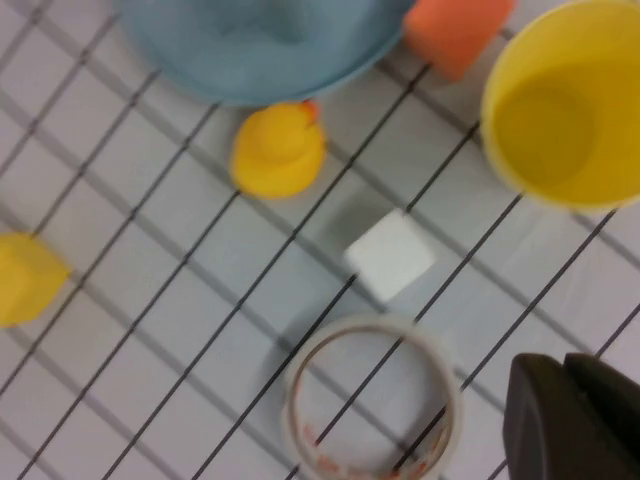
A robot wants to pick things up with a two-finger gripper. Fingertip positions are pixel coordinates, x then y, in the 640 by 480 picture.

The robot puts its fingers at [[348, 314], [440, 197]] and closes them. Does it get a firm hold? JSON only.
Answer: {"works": true}

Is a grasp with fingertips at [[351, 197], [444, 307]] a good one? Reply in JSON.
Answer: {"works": true}

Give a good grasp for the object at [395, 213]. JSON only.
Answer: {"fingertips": [[348, 289], [435, 221]]}

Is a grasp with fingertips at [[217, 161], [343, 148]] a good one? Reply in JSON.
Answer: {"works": true}

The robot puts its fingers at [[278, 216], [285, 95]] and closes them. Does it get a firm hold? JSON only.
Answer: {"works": true}

